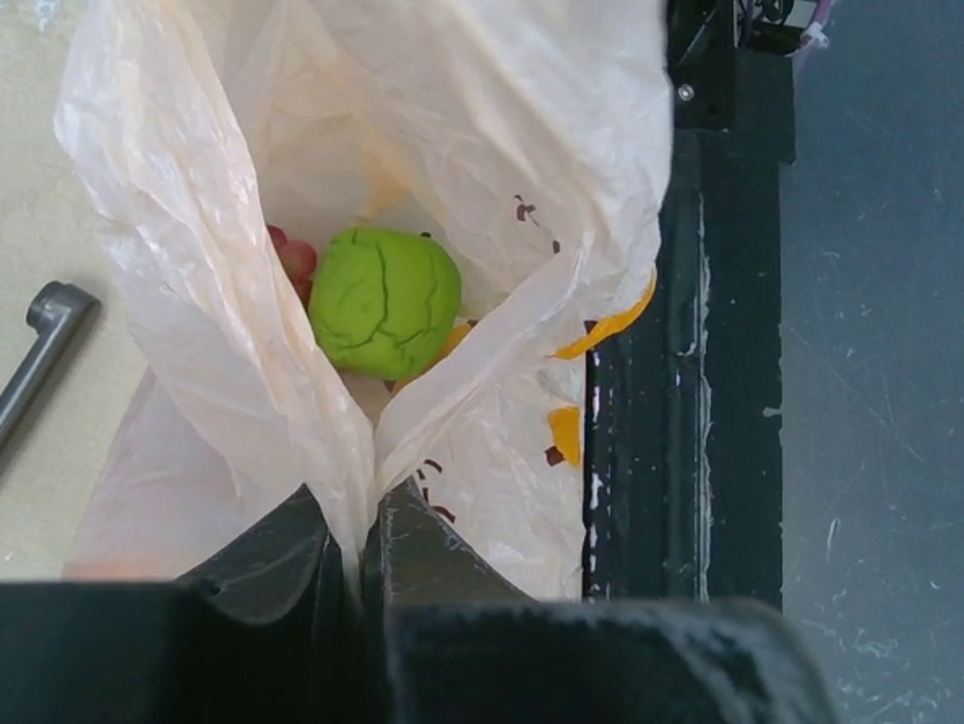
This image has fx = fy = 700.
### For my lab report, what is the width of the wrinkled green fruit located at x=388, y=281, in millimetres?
60

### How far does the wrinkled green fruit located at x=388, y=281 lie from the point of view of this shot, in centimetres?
28.2

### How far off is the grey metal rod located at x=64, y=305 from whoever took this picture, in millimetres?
300

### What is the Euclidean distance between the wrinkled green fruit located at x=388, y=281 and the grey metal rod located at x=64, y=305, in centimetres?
14.2

